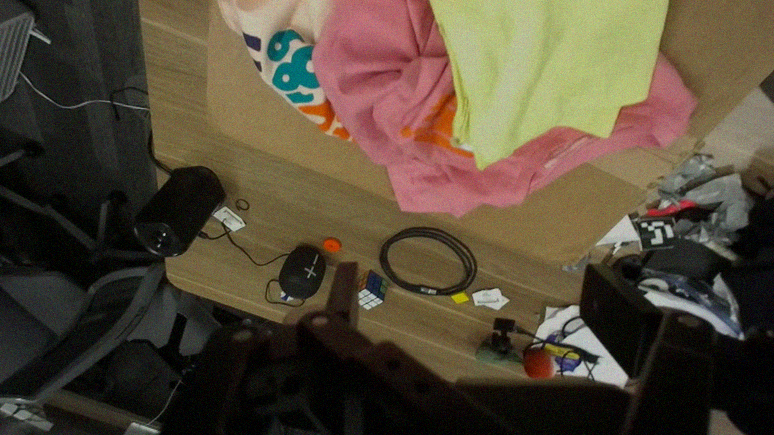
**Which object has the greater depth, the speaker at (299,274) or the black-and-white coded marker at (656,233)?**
speaker

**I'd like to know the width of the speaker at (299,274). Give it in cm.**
9.4

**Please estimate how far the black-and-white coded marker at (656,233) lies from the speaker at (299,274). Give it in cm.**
69.8

